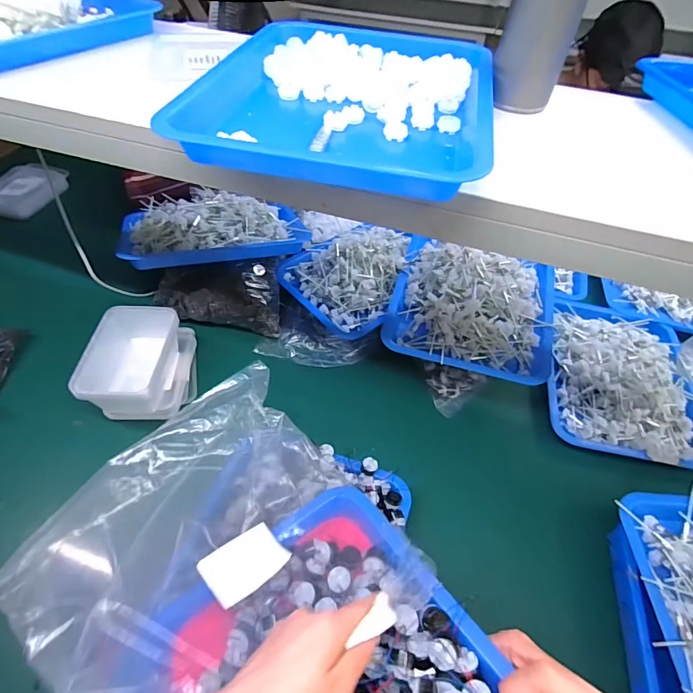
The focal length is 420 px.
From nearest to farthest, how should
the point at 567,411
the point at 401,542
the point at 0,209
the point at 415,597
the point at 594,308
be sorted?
the point at 415,597 < the point at 401,542 < the point at 567,411 < the point at 594,308 < the point at 0,209

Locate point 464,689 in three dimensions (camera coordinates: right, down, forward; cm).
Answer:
(8.6, 25.0, 30.7)

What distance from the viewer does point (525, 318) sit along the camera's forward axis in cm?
68.0

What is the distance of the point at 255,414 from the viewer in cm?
52.8

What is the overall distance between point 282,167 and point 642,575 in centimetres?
57.4

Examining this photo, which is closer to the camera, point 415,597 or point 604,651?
point 415,597

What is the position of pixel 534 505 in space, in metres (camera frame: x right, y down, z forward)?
(0.287, 0.243, 0.644)

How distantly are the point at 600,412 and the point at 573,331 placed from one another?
159 millimetres

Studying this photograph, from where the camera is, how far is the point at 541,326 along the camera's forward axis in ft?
2.20

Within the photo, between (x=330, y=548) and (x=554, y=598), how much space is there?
0.39 metres

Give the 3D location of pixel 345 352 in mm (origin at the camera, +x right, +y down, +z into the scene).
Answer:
(-2, 10, 762)

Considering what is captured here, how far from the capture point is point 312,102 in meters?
0.43

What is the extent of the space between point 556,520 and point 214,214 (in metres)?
0.75

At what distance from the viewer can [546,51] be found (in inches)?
16.27

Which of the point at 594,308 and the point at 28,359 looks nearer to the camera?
the point at 28,359

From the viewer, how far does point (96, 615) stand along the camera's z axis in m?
0.33

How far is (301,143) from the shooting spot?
0.36m

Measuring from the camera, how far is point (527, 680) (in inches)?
11.60

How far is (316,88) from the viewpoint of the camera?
0.43m

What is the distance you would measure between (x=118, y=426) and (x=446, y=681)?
22.70 inches

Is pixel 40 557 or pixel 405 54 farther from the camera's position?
pixel 405 54

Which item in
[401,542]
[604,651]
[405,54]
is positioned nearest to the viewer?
[401,542]

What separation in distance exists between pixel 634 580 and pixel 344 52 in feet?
2.30
